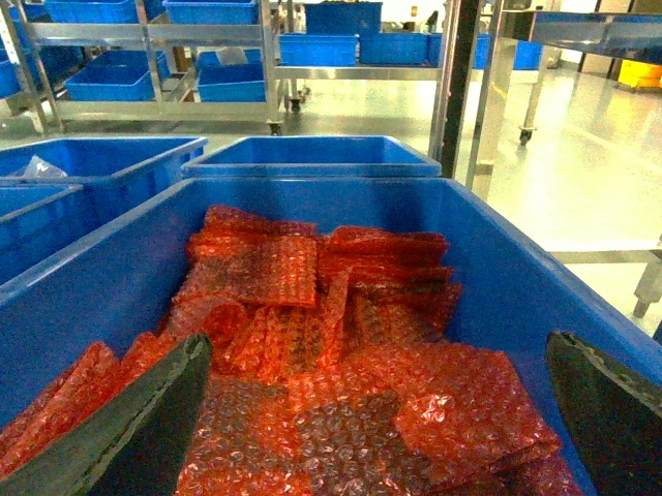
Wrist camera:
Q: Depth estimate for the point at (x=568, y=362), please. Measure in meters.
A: About 0.092 m.
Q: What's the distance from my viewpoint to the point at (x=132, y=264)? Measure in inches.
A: About 14.2 in.
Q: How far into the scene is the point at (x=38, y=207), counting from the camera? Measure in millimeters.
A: About 424 mm.
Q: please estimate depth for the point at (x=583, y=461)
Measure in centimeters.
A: About 8.8 cm.
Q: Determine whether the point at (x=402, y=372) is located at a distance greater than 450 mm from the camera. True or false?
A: False.
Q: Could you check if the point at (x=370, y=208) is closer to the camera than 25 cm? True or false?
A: False.
